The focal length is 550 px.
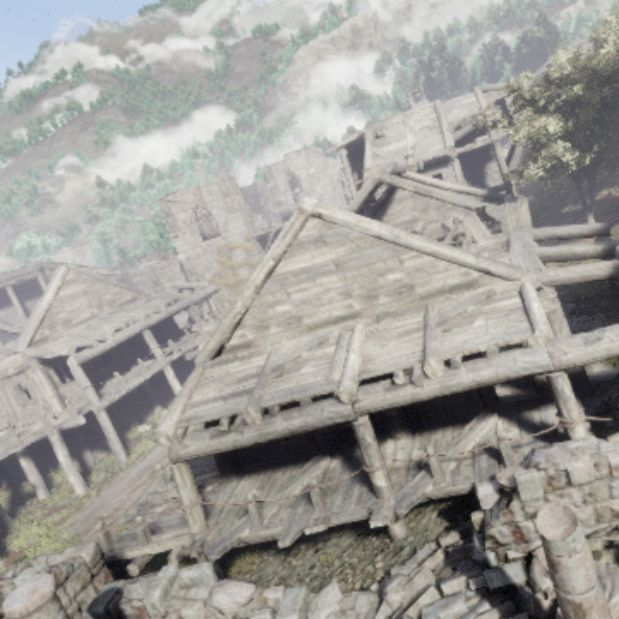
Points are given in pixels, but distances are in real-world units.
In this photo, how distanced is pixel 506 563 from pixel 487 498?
3.55ft

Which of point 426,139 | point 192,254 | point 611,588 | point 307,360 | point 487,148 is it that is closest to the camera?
point 611,588

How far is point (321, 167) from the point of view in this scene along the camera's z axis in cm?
6577

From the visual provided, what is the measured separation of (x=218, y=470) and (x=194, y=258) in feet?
106

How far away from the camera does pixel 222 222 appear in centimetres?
4466

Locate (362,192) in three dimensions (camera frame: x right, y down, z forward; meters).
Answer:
(2.21, -4.73, 21.71)

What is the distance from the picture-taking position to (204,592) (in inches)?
448

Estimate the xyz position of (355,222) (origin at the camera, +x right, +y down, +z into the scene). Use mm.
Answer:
(1138, -2086, 12785)

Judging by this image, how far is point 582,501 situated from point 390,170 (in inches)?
632

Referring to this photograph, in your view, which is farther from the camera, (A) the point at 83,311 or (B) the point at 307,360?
(A) the point at 83,311

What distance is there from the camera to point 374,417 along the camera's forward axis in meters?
13.9

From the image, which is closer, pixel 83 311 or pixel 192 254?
pixel 83 311

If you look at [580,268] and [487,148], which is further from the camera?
[487,148]

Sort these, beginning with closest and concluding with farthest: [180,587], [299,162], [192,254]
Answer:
[180,587] → [192,254] → [299,162]

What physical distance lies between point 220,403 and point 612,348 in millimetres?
8613

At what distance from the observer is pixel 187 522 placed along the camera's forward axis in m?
13.5

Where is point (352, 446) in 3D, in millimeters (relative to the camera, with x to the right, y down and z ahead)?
(1181, 3450, 14246)

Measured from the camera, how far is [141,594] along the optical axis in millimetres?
11337

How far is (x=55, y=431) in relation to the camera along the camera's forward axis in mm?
24351

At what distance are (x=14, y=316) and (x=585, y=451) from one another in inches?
2018

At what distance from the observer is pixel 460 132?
97.5ft

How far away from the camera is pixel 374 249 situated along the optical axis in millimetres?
12917

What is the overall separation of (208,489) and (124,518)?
6.28 meters
